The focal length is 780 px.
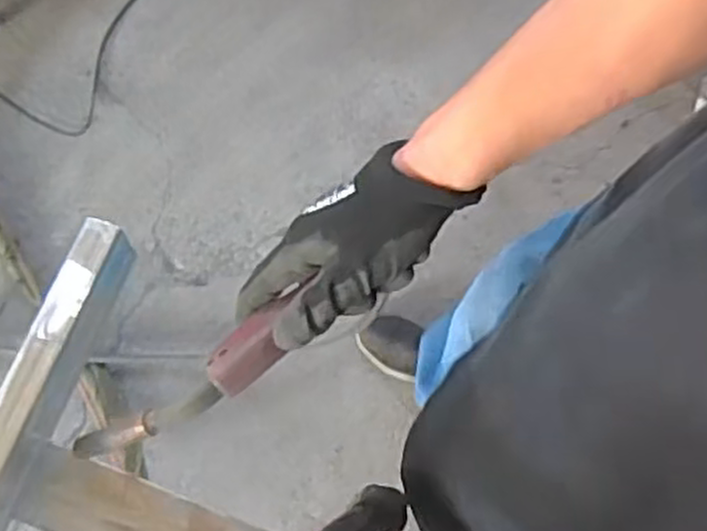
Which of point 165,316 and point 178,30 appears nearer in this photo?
point 165,316

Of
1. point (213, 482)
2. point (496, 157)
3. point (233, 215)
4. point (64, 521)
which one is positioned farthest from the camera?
point (233, 215)

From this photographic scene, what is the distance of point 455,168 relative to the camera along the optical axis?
464 millimetres

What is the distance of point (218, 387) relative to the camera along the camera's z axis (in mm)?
485

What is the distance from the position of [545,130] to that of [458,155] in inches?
1.98

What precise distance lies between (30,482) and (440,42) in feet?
4.39

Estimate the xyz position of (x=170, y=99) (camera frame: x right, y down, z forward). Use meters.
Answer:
(-0.381, -0.345, 1.571)

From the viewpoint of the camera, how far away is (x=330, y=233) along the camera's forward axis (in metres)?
0.47

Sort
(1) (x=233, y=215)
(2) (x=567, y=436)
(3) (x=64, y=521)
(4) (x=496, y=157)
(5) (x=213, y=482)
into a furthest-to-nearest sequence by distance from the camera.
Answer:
1. (1) (x=233, y=215)
2. (5) (x=213, y=482)
3. (3) (x=64, y=521)
4. (4) (x=496, y=157)
5. (2) (x=567, y=436)

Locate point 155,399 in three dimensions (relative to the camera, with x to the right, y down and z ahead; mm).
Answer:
(-358, 240, 1372)

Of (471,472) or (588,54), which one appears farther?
(471,472)

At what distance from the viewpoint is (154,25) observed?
5.366ft

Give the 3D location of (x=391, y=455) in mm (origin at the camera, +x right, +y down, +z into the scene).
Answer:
(59, 320, 1358)

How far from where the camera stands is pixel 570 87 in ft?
1.48

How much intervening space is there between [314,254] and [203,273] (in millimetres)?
999

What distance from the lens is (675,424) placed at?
13.75 inches

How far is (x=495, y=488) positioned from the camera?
51.1cm

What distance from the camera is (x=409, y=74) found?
1.62 m

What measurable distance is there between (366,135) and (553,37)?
1.12 meters

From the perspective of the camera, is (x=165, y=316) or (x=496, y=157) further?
(x=165, y=316)

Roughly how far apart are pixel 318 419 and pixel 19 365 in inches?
35.41

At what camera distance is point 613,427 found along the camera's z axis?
1.268 feet

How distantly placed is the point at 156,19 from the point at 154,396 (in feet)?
2.69
